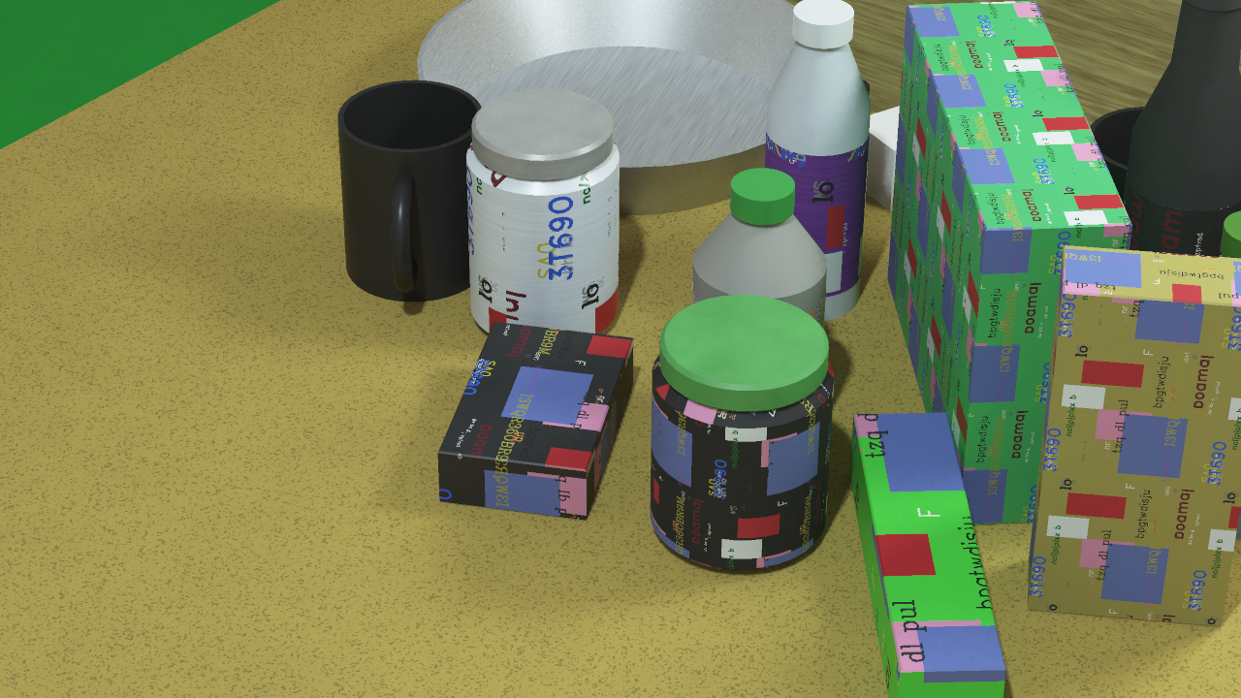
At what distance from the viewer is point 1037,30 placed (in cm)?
140.2

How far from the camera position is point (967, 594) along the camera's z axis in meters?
1.240

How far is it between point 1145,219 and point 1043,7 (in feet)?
2.172

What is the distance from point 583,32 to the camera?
172.0 cm

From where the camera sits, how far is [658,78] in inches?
66.58

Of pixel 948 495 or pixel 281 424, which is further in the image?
pixel 281 424

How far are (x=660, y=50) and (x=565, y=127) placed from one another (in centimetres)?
31.4

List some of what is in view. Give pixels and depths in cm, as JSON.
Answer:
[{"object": "jar", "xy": [741, 432], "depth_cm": 126.2}]

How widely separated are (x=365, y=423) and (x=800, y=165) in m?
0.253

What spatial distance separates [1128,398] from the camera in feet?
3.999

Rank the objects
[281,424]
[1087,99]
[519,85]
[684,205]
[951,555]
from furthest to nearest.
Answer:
[1087,99] → [519,85] → [684,205] → [281,424] → [951,555]

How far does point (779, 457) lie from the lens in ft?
4.175

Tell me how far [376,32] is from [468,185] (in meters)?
0.340

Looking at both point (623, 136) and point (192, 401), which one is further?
point (623, 136)

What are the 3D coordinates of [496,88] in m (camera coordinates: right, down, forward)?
(-0.073, -0.154, 1.679)

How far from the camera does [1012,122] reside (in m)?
1.327

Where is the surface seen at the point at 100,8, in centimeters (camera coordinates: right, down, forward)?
(-56.9, -37.3, 311.6)

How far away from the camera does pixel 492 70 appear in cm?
168.8
